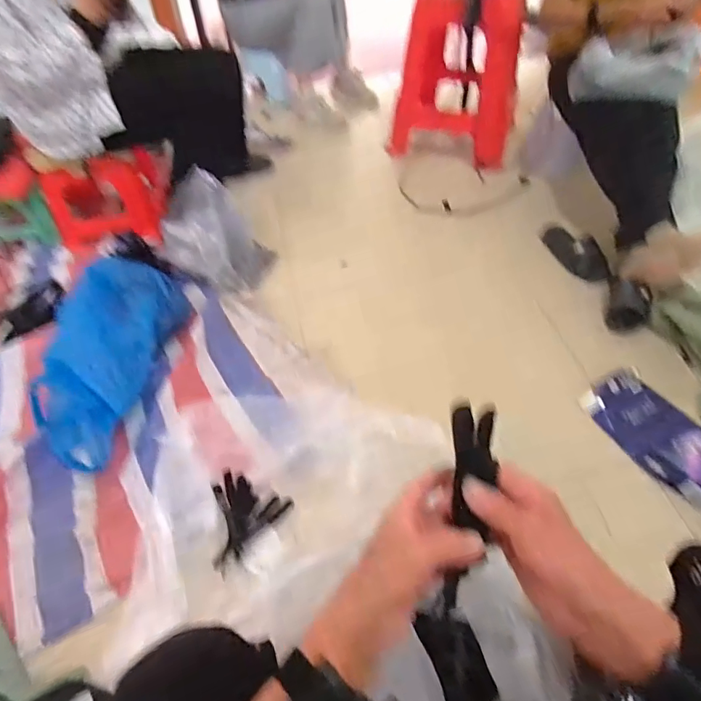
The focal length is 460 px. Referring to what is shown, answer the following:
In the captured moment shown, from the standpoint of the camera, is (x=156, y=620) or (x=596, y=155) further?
(x=596, y=155)

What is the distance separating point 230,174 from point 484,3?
0.972 meters

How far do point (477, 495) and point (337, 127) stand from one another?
1.881 meters

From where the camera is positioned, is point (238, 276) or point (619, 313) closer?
point (619, 313)

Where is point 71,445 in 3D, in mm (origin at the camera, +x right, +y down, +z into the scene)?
(-535, 179, 887)

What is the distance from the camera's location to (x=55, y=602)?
2.608 ft

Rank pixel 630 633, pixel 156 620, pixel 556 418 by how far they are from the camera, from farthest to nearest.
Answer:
pixel 556 418 > pixel 156 620 > pixel 630 633

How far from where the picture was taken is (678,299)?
103.5 cm

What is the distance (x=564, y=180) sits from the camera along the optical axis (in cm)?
163.0

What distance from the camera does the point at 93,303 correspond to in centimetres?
96.8

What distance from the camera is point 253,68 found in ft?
6.389

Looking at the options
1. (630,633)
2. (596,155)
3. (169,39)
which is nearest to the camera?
(630,633)

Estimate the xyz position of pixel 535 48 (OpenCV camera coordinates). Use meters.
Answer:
(0.730, -1.193, 1.776)

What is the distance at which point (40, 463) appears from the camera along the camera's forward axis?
0.892 metres

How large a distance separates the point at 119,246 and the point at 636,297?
1.405 m

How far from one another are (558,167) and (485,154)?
27.0 cm

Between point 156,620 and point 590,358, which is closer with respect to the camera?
point 156,620

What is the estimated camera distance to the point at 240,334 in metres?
1.149

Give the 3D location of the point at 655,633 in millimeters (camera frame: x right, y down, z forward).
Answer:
(193, 179, 308)

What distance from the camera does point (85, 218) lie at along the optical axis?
1438mm

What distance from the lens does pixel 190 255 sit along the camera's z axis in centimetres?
127.7

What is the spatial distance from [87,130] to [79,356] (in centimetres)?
64.3

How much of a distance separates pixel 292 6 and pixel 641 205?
1459 millimetres
